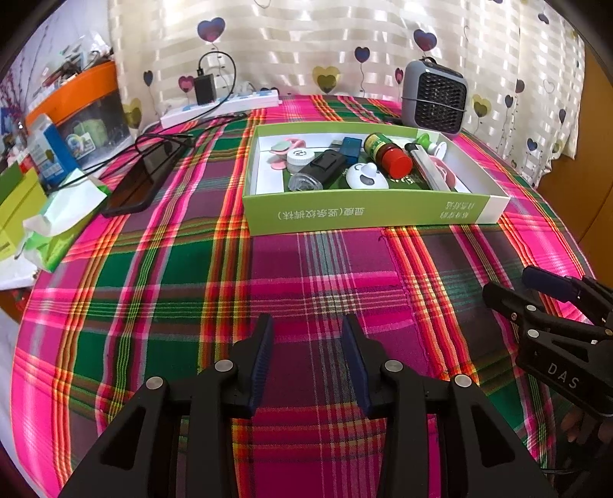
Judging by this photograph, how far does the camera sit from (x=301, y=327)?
12.7 cm

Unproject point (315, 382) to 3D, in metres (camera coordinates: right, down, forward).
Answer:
(0.005, 0.061, 0.108)

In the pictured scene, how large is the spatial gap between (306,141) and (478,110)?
660mm

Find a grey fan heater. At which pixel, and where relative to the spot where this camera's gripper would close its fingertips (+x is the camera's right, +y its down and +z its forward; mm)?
(435, 98), offset (202, -288, 132)

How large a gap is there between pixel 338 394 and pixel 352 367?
0.027 meters

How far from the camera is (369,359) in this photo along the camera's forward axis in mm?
82

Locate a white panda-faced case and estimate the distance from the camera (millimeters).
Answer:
[366, 176], 180 millimeters

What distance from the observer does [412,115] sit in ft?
0.958

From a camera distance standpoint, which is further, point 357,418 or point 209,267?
point 209,267

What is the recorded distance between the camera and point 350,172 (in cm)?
18.3

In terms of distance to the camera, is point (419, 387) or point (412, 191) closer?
point (419, 387)

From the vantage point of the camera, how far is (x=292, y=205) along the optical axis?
147 mm

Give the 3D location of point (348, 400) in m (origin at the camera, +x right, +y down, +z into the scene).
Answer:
(0.021, 0.069, 0.101)

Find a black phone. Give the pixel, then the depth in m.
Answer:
(148, 176), 0.223 m

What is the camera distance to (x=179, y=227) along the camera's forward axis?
0.177 meters

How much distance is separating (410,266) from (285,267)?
3.38 inches

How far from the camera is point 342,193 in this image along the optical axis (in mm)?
144

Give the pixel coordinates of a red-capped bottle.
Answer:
(387,153)

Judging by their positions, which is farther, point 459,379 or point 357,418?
point 357,418

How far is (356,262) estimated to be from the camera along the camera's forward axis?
0.507 ft

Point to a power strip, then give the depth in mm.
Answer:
(222, 107), 378 mm

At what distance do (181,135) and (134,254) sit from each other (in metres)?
0.207
